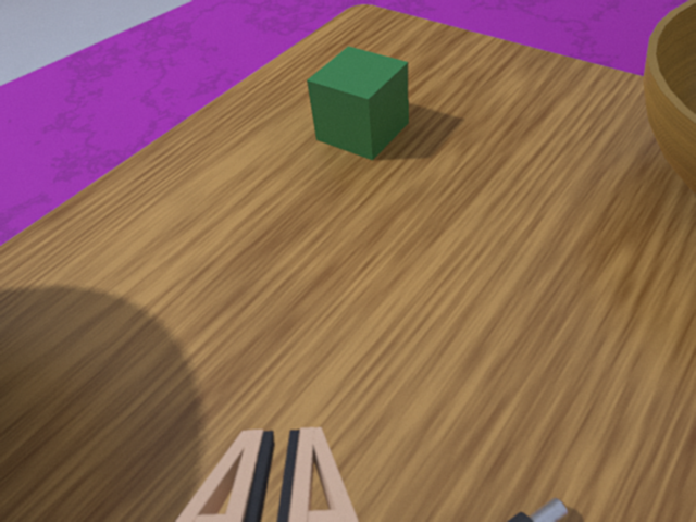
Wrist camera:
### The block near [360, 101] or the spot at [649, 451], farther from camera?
block near [360, 101]

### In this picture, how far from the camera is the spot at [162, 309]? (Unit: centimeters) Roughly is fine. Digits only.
22

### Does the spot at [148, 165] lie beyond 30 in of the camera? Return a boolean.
false

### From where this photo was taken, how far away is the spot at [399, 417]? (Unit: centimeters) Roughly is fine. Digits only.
18

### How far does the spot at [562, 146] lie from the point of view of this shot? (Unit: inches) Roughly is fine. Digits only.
10

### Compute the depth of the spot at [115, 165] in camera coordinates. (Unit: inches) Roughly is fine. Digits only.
11

